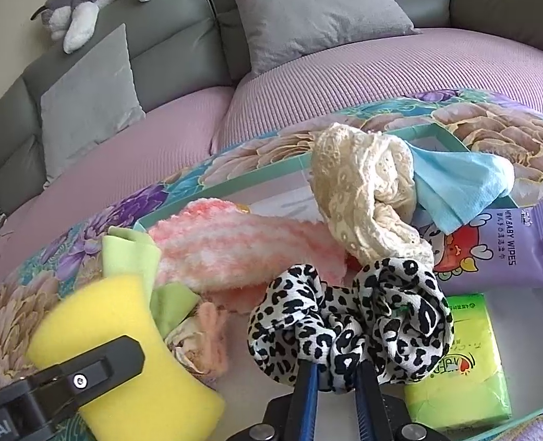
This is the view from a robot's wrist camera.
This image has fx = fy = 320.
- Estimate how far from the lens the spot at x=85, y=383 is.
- 97 mm
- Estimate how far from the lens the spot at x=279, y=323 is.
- 123 mm
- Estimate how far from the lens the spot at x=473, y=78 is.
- 410 mm
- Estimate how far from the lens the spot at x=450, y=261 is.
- 144 mm
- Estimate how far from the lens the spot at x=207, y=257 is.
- 198 mm
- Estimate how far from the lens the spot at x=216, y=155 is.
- 424 mm
